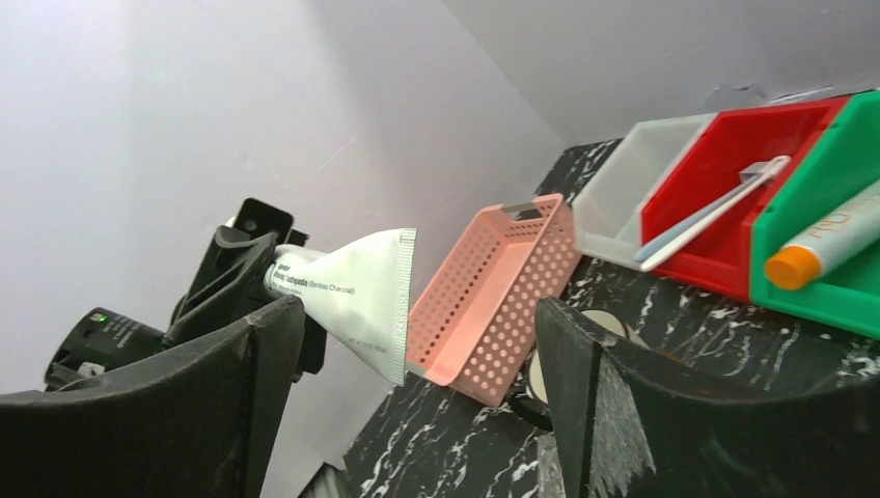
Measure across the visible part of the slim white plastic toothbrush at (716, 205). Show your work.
Physical size ≈ 18.2 cm
Edges: (639, 265), (781, 156)
Apparent size = √((781 − 639)² + (265 − 156)²) = 179 px
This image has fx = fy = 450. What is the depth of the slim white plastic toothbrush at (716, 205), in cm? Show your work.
Distance = focal length × physical size / apparent size = 450 × 18.2 / 179 = 45.8 cm
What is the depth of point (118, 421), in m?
0.061
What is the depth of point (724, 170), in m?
0.469
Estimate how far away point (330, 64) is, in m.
0.704
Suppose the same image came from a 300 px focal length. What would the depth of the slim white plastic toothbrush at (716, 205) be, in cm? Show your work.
Distance = focal length × physical size / apparent size = 300 × 18.2 / 179 = 30.5 cm
